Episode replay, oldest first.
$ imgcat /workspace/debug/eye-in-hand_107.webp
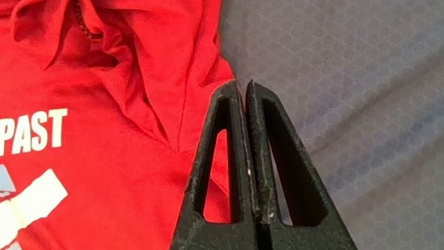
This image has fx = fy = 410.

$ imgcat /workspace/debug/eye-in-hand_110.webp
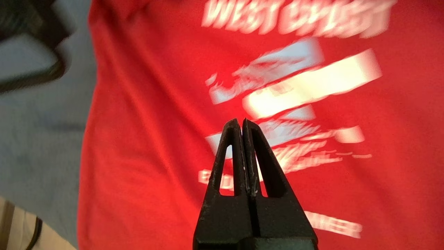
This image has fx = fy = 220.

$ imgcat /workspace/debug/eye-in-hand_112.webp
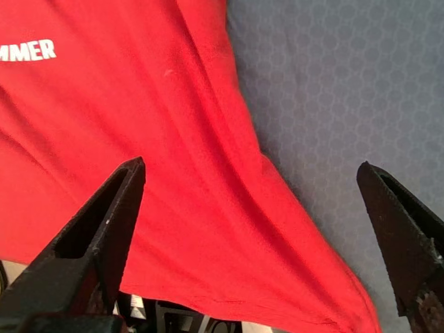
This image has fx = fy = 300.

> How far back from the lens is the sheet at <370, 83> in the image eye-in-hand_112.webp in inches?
5.5
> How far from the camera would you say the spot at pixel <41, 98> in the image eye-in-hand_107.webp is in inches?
10.5
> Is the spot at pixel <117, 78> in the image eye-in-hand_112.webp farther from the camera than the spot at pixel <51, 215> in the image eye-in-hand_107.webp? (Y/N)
N.
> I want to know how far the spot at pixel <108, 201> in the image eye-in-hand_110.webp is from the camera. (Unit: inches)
11.5
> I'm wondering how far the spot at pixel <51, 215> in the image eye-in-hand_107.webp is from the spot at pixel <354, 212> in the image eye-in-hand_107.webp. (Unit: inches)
7.3
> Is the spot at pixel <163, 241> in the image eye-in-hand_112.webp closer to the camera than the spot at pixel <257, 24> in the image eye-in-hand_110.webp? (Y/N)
N.
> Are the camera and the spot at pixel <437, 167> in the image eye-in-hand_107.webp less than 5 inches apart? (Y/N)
N.
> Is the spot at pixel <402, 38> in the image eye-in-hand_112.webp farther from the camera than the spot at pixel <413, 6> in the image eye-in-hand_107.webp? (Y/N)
N.
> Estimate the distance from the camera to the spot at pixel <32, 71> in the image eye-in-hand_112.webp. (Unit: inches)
7.8
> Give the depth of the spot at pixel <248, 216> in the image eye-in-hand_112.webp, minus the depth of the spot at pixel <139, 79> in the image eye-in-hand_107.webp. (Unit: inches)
-3.0
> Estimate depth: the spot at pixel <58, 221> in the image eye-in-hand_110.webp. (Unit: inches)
13.4
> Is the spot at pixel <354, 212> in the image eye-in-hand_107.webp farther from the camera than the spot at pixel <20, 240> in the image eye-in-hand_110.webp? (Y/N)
N.
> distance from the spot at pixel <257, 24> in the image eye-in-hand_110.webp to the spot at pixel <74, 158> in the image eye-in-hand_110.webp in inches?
11.5
